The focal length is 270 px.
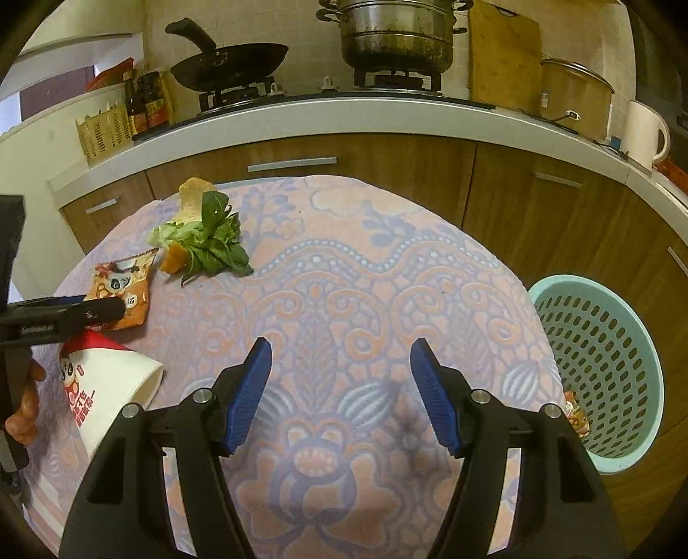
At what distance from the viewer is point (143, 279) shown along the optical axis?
0.192m

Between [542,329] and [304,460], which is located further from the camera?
[542,329]

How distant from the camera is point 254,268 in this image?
0.711ft

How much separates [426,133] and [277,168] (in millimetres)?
240

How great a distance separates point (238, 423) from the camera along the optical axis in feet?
0.236

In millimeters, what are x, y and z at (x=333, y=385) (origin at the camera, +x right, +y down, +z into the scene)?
(-6, 60, 143)

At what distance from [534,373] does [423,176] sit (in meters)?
0.354

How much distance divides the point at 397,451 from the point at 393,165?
389 millimetres

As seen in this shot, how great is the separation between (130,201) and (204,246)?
16.72 inches

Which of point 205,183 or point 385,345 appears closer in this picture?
point 385,345

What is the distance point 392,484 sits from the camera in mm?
101

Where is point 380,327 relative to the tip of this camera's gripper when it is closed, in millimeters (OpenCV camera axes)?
(23, -6, 41)

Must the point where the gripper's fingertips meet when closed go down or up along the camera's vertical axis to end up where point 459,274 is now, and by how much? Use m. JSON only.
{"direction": "up", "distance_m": 0.041}

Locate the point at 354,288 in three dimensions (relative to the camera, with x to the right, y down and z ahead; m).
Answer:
(0.008, 0.006, 0.196)

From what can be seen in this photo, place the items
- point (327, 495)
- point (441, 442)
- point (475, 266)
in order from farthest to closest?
point (475, 266), point (327, 495), point (441, 442)

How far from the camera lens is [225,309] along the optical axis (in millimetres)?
186

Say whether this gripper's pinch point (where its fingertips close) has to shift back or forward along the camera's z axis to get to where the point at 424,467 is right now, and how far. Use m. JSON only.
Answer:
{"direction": "back", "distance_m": 0.023}

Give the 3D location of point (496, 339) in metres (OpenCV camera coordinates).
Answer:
(0.104, 0.041, 0.155)

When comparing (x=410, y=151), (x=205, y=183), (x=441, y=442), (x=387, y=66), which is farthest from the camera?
(x=387, y=66)

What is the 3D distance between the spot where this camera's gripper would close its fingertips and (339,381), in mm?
27

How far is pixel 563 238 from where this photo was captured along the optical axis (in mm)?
456

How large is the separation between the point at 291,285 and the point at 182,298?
9.8cm

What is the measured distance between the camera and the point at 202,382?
0.469 ft

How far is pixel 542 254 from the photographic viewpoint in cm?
49.5

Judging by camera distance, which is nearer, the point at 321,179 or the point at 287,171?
the point at 321,179

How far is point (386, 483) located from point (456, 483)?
1.46 inches

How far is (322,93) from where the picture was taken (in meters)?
0.385
